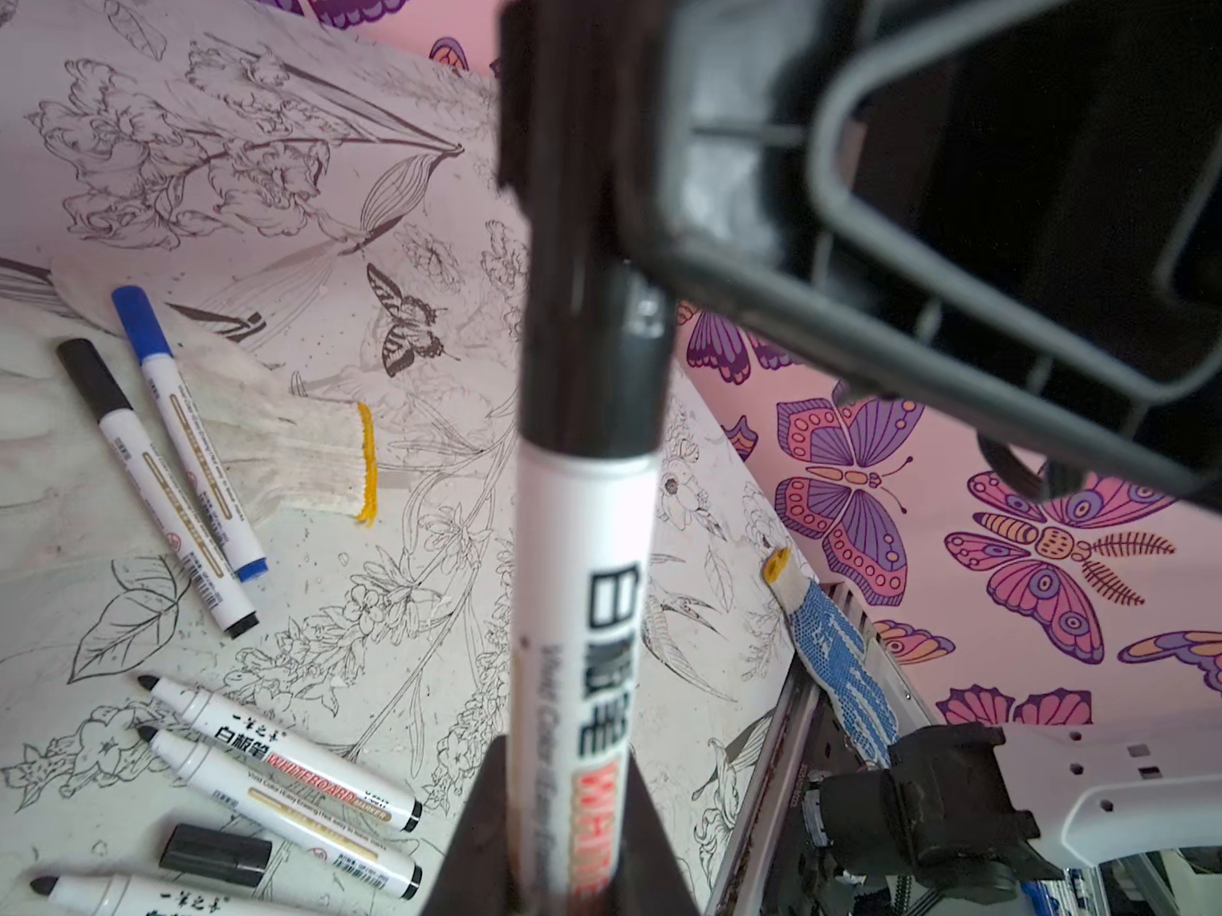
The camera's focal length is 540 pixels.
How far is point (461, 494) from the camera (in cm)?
35.5
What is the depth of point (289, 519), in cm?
27.7
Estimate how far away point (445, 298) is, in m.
0.431
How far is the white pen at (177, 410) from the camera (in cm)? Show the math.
True size ≈ 14.0 cm
Edges: (121, 287), (254, 577)
Size in the image = sqrt((254 - 121)^2 + (577 - 287)^2) = 319 px
Depth = focal length * true size / size in the image = 540 * 14.0 / 319 = 23.7 cm
